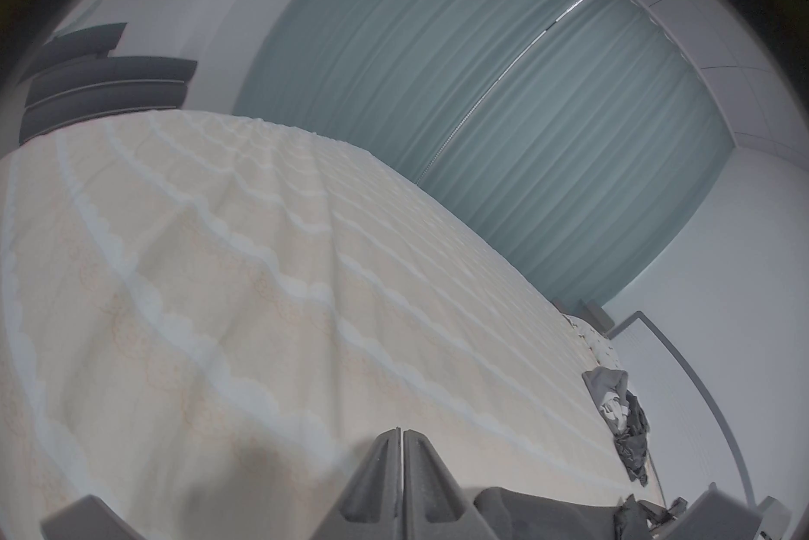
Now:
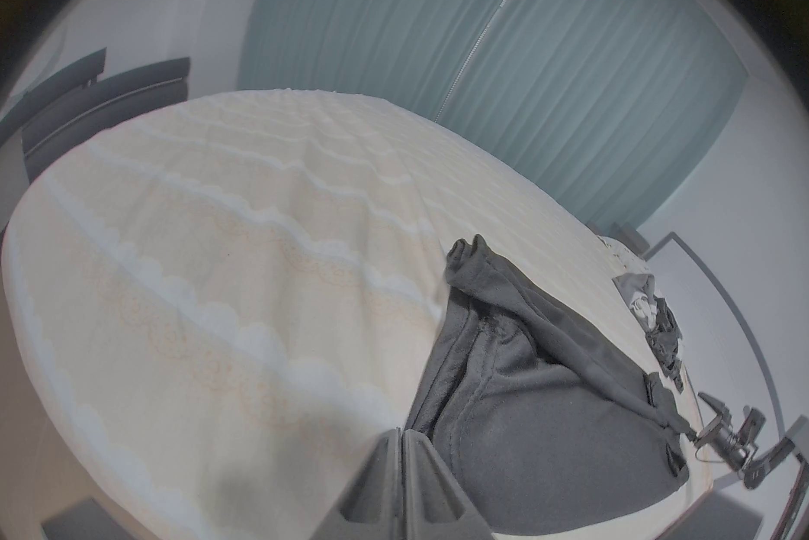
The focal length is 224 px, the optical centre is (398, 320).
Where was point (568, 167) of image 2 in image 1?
[542, 242]
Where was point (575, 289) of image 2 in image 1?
[553, 429]
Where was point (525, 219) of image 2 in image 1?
[501, 322]
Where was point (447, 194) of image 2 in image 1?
[397, 303]
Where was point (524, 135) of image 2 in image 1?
[503, 207]
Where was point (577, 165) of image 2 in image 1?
[551, 241]
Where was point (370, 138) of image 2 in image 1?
[312, 197]
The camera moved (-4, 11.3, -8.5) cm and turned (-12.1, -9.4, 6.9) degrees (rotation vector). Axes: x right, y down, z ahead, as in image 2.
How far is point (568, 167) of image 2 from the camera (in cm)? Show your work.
In image 1: (542, 242)
Lens distortion: too large to triangulate
Depth ≈ 110.6 cm
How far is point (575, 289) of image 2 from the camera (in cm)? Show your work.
In image 1: (553, 429)
Lens distortion: too large to triangulate
Depth ≈ 29.9 cm
